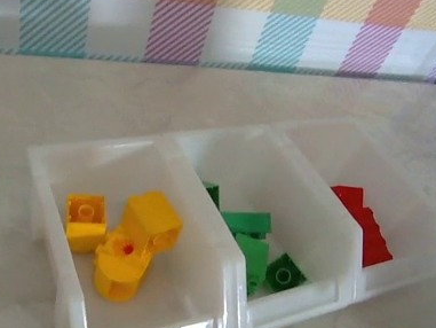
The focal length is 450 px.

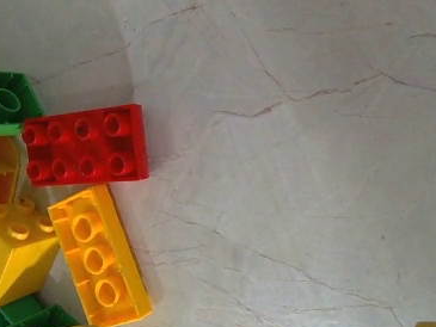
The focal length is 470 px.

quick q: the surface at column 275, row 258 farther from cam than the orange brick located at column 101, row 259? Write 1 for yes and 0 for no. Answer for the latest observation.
0
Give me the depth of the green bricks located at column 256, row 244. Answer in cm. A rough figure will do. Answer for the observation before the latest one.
Estimated at 41 centimeters.
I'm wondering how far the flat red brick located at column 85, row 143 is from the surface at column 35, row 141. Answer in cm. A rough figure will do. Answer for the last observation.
Around 3 centimeters, point to point.
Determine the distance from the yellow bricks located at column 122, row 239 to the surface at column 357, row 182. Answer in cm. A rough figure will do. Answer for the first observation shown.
28 centimeters or so.
